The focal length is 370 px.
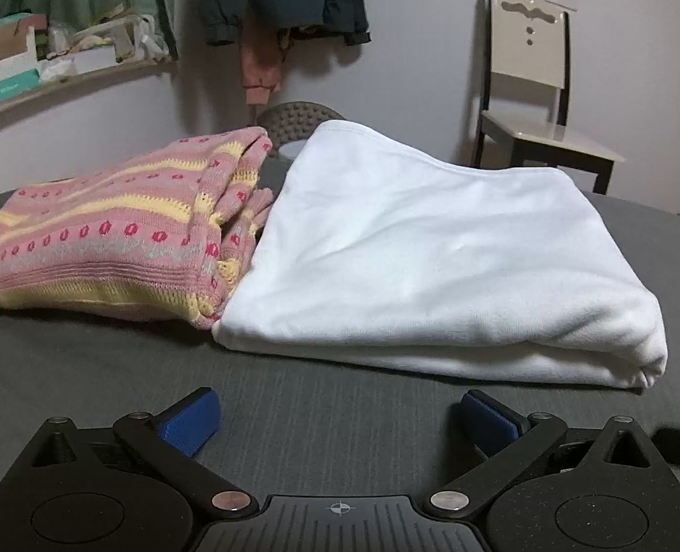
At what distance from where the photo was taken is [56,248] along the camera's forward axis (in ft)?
0.519

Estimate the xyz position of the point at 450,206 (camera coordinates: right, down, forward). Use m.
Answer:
(0.066, -0.042, 0.217)

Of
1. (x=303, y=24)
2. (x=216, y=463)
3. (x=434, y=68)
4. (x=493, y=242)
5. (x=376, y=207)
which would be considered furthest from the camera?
(x=434, y=68)

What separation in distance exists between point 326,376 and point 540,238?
0.434ft

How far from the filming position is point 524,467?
69 millimetres

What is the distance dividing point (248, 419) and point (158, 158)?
176 mm

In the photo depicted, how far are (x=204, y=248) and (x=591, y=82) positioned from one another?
5.492 feet

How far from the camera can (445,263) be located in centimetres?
16.9

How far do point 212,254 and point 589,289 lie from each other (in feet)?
0.550

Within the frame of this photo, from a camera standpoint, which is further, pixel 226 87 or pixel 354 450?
pixel 226 87

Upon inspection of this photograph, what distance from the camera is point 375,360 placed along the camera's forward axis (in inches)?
6.09

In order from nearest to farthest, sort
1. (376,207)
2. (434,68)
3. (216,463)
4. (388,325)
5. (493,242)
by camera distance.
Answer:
(216,463)
(388,325)
(493,242)
(376,207)
(434,68)

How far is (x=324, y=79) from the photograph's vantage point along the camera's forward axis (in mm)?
1290

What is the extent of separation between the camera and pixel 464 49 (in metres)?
1.180

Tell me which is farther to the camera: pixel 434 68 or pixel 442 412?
pixel 434 68

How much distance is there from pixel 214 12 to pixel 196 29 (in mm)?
371

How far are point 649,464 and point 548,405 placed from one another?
8.0cm

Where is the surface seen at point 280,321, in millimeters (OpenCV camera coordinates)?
(-25, 19, 155)

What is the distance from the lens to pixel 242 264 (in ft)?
0.624

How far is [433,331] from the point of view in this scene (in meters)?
0.143

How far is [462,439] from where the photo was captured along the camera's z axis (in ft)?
0.422

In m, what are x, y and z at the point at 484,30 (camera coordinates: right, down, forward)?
(0.536, -0.941, 1.123)
